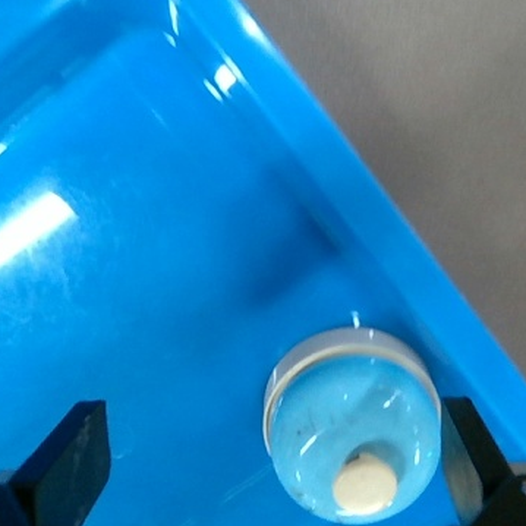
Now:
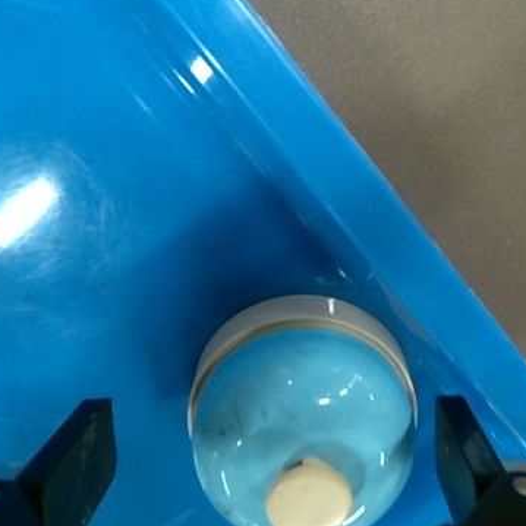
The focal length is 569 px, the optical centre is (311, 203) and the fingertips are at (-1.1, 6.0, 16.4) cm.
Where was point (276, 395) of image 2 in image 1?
[338, 405]
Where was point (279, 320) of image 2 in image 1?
[335, 349]
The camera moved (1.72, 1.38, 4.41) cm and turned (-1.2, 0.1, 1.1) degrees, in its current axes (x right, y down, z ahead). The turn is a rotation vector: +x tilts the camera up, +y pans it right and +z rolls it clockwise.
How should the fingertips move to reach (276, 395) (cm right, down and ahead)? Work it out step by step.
In image 1: (338, 405)
Lens distortion: small
Without the rotation = (338, 405) rotated by (1.2, -0.1, -1.1) degrees = (341, 391)
Shift in x = 341 - 276 = 65 px
Pixels from centre = 341 - 311 = 30 px
Depth = (focal length * move right - pixels from centre * move ahead) / shift = (569 * 1.72 - 30 * 4.41) / 65 = (978.68 - 132.3) / 65 = 846.38 / 65 = 13.0 cm
Right of the camera = (x - centre x) * depth / focal length = (276 - 311) * 13.0 / 569 = -0.8 cm
Down from the camera = (y - centre y) * depth / focal length = (395 - 203) * 13.0 / 569 = 4.4 cm
Offset = (right, down, depth) - fingertips = (-0.8, 4.4, 13.0) - (-1.1, 6.0, 16.4) = (0.3, -1.6, -3.4) cm
Between the fingers? no
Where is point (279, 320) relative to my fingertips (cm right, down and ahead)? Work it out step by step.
In image 1: (335, 349)
Lens distortion: small
Without the rotation = (335, 349) rotated by (1.2, -0.1, -1.1) degrees = (337, 336)
Shift in x = 337 - 279 = 58 px
Pixels from centre = 337 - 311 = 26 px
Depth = (focal length * move right - pixels from centre * move ahead) / shift = (569 * 1.72 - 26 * 4.41) / 58 = (978.68 - 114.66) / 58 = 864.02 / 58 = 14.9 cm
Right of the camera = (x - centre x) * depth / focal length = (279 - 311) * 14.9 / 569 = -0.8 cm
Down from the camera = (y - centre y) * depth / focal length = (320 - 203) * 14.9 / 569 = 3.1 cm
Offset = (right, down, depth) - fingertips = (-0.8, 3.1, 14.9) - (-1.1, 6.0, 16.4) = (0.3, -2.9, -1.5) cm
Between the fingers? no
